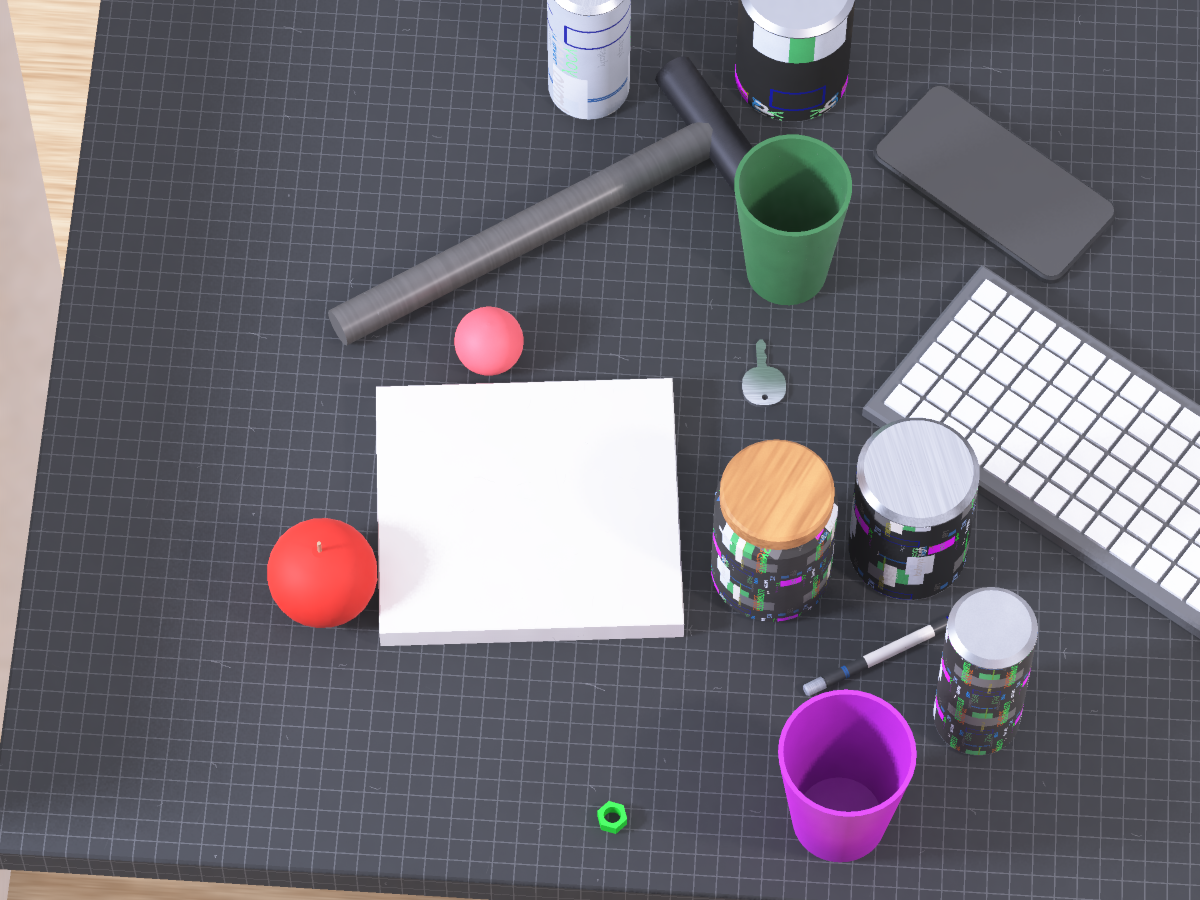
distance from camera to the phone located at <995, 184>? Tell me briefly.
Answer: About 3.05m from the camera.
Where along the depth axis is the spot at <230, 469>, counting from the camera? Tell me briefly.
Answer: Its depth is about 2.96m.
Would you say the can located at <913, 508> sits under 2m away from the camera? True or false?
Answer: false
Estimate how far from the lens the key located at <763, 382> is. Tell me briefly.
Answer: About 2.99m.
